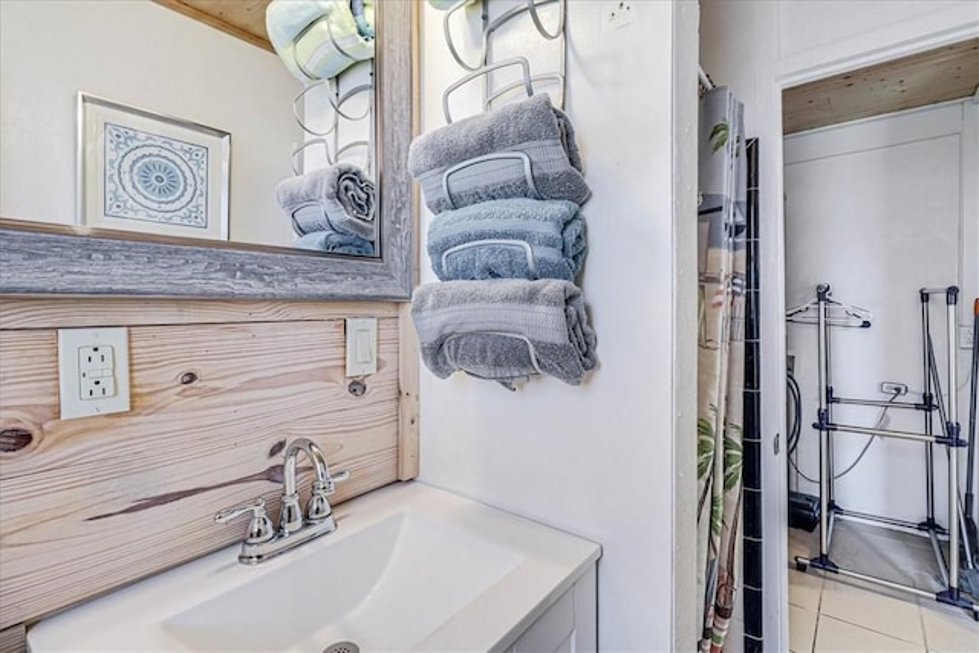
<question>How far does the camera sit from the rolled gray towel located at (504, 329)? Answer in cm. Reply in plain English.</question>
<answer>Looking through the camera, the rolled gray towel located at (504, 329) is about 94.0 cm away.</answer>
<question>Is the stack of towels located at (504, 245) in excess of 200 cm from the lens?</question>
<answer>no</answer>
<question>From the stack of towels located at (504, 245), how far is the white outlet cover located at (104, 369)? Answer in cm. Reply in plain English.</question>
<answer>A string stretched from the stack of towels located at (504, 245) to the white outlet cover located at (104, 369) would measure 63.2 cm.</answer>
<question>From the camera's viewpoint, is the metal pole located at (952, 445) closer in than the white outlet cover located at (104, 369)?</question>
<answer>no</answer>
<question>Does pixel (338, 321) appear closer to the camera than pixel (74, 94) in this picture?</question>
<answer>no</answer>
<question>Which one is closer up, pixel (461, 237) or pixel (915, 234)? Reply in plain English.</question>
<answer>Comparing how far pixel (461, 237) and pixel (915, 234) are from the camera, the nearer is pixel (461, 237).</answer>
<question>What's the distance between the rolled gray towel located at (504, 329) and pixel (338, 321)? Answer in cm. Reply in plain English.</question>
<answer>From the rolled gray towel located at (504, 329) to pixel (338, 321) it is 38.2 cm.</answer>
